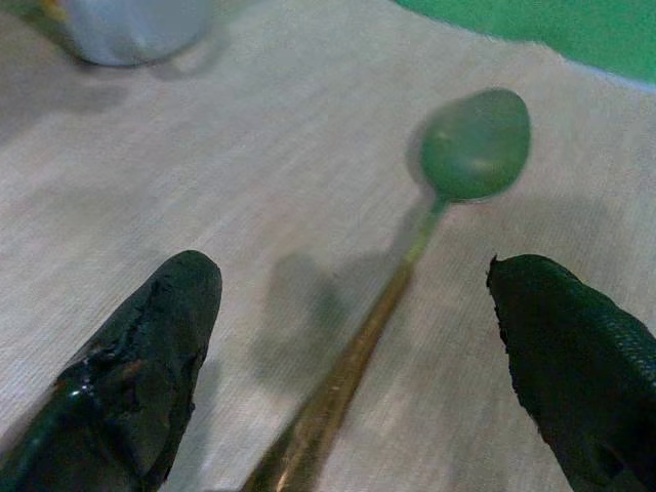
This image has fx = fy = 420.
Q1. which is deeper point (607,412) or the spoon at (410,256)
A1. the spoon at (410,256)

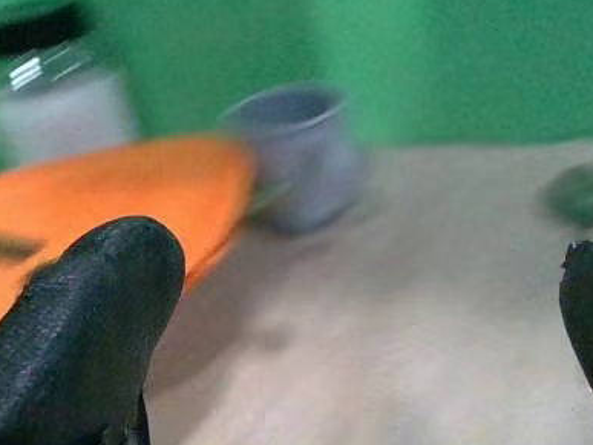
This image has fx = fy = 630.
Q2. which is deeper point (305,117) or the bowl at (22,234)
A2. point (305,117)

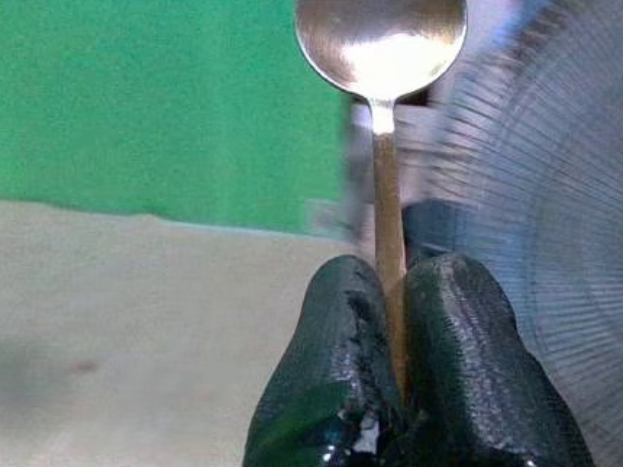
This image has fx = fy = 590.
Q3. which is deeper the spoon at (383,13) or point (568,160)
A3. point (568,160)

